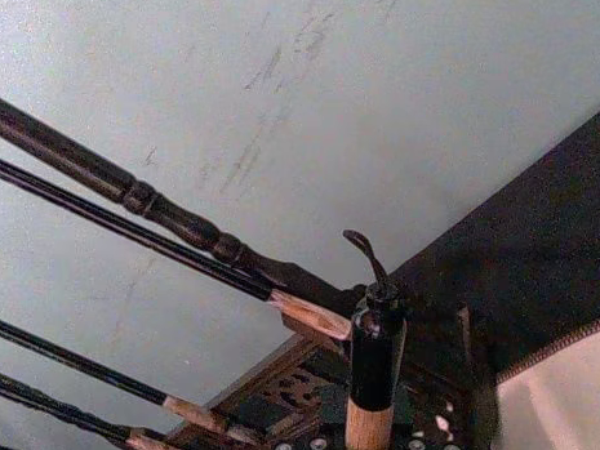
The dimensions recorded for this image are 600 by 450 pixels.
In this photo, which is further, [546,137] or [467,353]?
[546,137]

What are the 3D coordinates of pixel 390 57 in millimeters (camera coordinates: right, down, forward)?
(56, -104, 313)

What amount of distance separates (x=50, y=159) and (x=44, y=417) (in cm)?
74.8

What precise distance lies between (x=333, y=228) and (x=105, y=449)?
2.204ft

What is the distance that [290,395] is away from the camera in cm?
29.6

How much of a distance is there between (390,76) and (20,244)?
395 mm

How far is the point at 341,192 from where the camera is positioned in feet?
1.293

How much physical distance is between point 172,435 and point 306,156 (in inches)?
8.80

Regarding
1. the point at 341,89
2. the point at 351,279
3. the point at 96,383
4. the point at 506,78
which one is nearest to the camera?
the point at 506,78

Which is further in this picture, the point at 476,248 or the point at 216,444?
the point at 216,444

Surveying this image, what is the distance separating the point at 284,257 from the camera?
0.457 metres

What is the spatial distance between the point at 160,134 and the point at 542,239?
0.903ft

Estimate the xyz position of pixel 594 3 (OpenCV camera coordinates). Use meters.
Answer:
(0.161, -0.122, 0.267)

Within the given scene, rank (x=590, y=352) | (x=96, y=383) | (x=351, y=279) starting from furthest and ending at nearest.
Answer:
1. (x=96, y=383)
2. (x=351, y=279)
3. (x=590, y=352)

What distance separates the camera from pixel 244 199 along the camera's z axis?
417 mm

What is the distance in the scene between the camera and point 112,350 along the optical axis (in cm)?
62.7

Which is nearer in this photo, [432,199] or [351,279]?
[432,199]

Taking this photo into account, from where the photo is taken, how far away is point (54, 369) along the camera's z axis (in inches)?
27.17

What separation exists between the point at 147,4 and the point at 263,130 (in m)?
0.107

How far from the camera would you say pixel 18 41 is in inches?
13.98

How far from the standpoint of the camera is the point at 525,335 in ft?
0.850

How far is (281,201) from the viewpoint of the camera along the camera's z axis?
0.412 m

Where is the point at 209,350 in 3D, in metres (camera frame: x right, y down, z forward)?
(-0.103, 0.144, 0.589)
